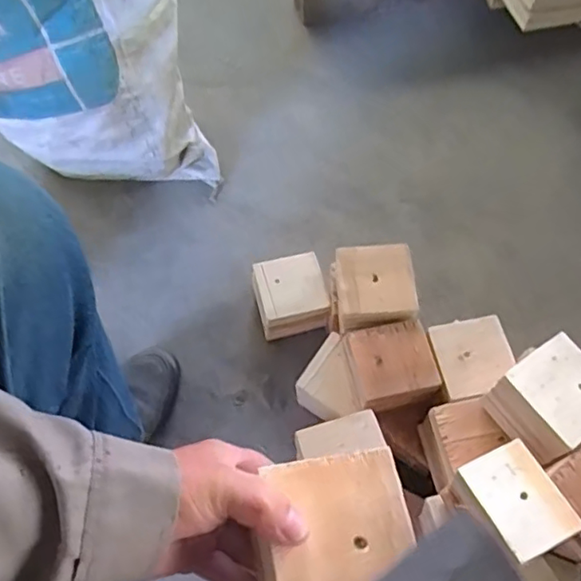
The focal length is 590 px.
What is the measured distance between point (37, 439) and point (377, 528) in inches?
8.22

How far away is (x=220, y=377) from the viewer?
86.9 centimetres

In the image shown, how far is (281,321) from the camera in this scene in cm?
82.2

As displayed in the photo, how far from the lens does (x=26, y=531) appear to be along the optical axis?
314 millimetres

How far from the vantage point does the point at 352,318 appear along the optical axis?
0.72 metres

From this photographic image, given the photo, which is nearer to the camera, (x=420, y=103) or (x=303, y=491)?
(x=303, y=491)

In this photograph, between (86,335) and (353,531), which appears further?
(86,335)

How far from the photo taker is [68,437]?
34.2 centimetres

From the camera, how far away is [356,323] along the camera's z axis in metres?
0.73

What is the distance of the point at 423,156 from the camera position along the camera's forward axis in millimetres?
1137

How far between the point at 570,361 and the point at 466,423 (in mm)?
127

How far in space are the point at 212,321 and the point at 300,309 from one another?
144mm

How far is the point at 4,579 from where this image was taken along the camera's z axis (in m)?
0.32

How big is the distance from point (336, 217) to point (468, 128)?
14.17 inches

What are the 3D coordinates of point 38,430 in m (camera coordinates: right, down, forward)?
(-0.144, 0.080, 0.333)

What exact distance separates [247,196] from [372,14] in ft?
1.87

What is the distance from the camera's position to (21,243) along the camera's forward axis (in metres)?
0.38

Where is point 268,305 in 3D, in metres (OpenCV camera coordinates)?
(-0.031, 0.021, 0.821)

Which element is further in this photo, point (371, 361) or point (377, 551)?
point (371, 361)

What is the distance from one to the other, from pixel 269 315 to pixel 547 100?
2.358ft

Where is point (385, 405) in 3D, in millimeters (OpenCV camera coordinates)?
(112, 137, 695)

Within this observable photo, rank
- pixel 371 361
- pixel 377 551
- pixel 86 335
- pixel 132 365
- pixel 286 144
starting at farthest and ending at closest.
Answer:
pixel 286 144
pixel 132 365
pixel 371 361
pixel 86 335
pixel 377 551

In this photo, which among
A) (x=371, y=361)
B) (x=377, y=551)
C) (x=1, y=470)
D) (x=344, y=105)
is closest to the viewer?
(x=1, y=470)
